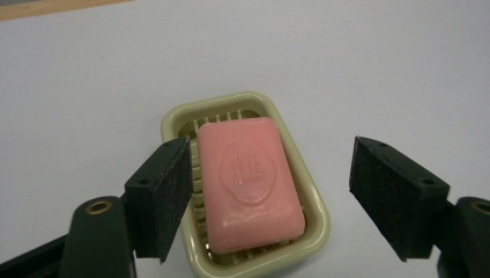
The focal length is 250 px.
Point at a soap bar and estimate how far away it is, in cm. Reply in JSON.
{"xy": [254, 212], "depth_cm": 12.8}
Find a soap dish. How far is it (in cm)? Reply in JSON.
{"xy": [255, 262], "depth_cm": 13.4}
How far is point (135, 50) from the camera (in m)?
0.25
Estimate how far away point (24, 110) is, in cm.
20.4
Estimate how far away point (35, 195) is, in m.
0.17
